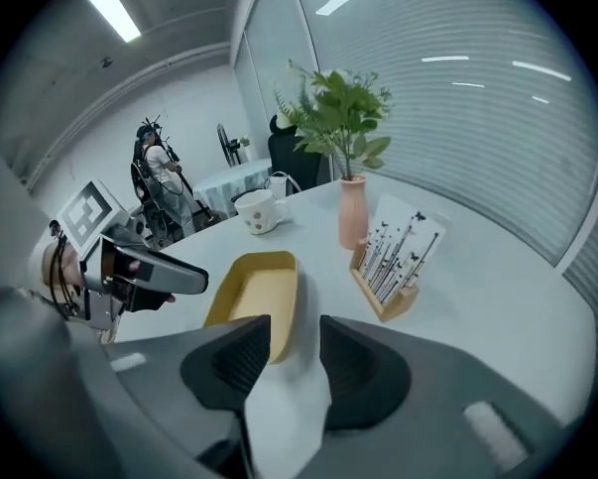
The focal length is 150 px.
**Question:** For this image, determine the depth of the spot at pixel x=265, y=144.
**Answer:** 76.0 inches

**Question:** Which of the spot at pixel x=314, y=170 and the spot at pixel x=205, y=330 is at the front, depth-wise?
**Answer:** The spot at pixel x=205, y=330

**Question:** Find the distance between the spot at pixel x=222, y=205 and the camera.
**Answer:** 46.7 inches

**Question:** Check whether the distance from the camera to the spot at pixel x=408, y=276 exceeds 4 inches.
**Answer:** Yep

**Question:** Identify the one closer to the camera: the spot at pixel x=279, y=171 or the spot at pixel x=218, y=163.
**Answer:** The spot at pixel x=279, y=171

**Question:** Straight-line distance, the spot at pixel x=279, y=171 to the spot at pixel x=408, y=276?
**Answer:** 44.8 inches

**Question:** What is the direct line distance between the spot at pixel x=314, y=170 and the spot at pixel x=205, y=330?
**Answer:** 38.3 inches

